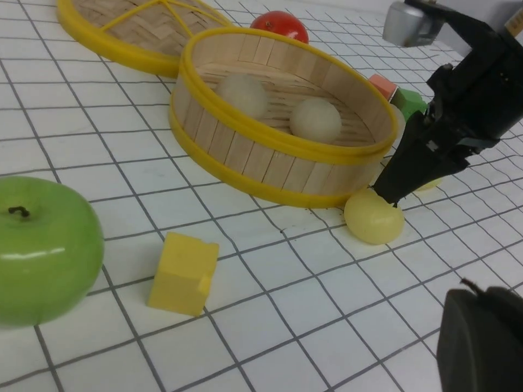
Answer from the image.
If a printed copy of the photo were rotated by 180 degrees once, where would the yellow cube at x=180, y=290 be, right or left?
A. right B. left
A
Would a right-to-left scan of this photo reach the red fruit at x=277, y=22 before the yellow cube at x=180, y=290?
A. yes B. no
A
